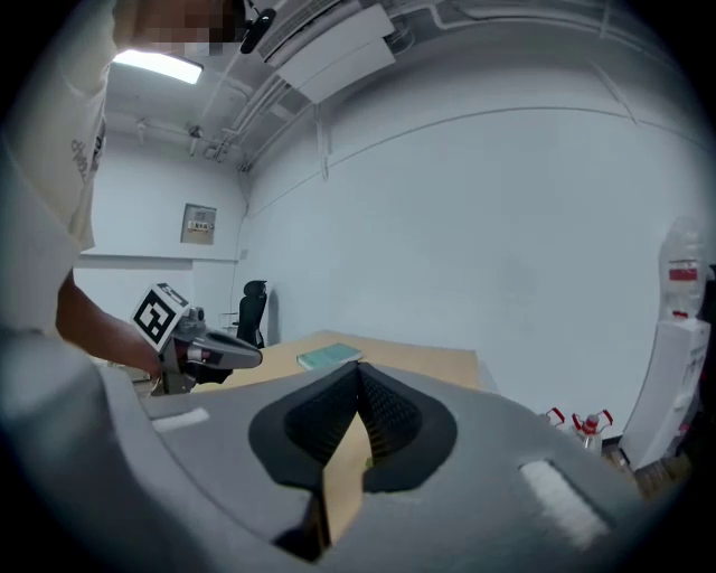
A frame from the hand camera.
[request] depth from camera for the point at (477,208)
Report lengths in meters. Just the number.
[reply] 0.7
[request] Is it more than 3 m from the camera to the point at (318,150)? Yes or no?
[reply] no
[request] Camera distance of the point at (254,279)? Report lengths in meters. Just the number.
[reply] 2.0
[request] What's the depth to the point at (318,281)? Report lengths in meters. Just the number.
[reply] 1.3
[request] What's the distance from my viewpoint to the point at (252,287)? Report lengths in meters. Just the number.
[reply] 1.5
